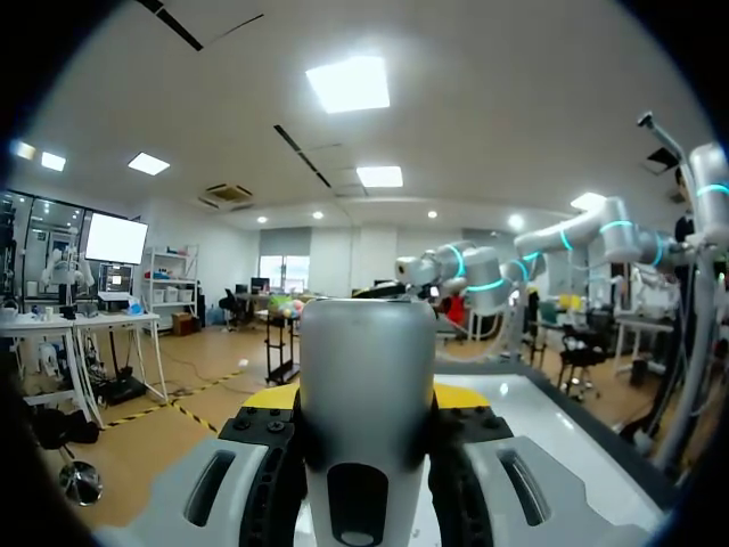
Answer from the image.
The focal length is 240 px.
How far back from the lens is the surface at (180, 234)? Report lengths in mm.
~3667 mm.

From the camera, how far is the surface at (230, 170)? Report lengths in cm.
~277.8 cm.

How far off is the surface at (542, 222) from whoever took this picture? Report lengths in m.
~4.101 m.

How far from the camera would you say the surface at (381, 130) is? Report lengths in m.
~2.169 m.

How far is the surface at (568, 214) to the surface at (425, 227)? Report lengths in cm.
~316.4 cm.

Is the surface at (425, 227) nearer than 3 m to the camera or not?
No.

